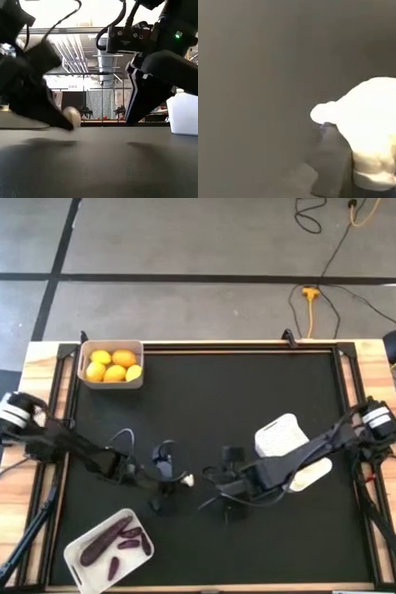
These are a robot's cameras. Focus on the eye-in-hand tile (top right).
depth to pixel (229, 44) (m) ... 0.165
the small white garlic-like bulb at (373, 113) camera depth (m) ... 0.101
estimated depth of pixel (346, 59) (m) ... 0.155
